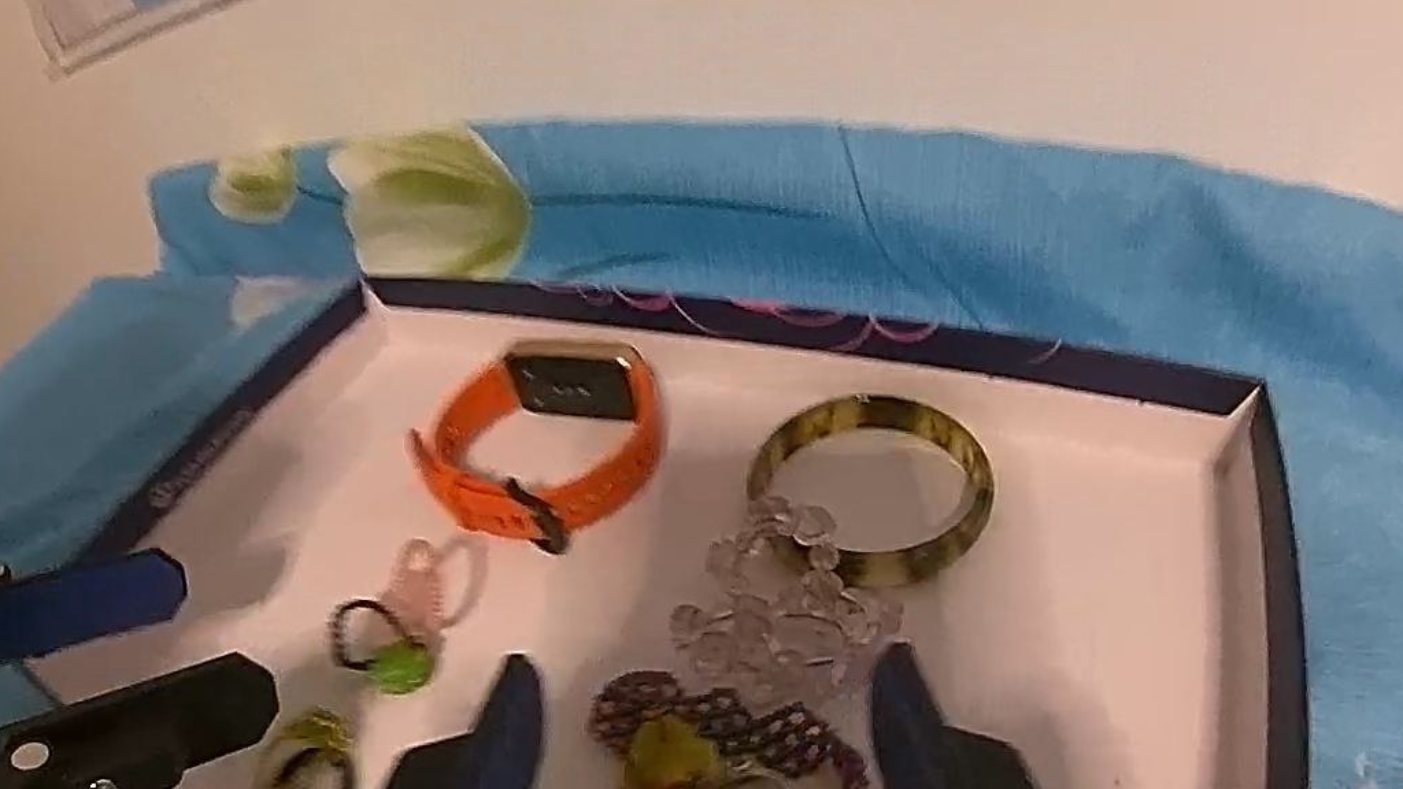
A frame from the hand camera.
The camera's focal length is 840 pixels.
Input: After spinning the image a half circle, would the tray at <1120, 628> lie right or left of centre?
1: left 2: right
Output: 1
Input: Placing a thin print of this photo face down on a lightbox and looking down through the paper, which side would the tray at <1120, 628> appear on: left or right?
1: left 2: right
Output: 1
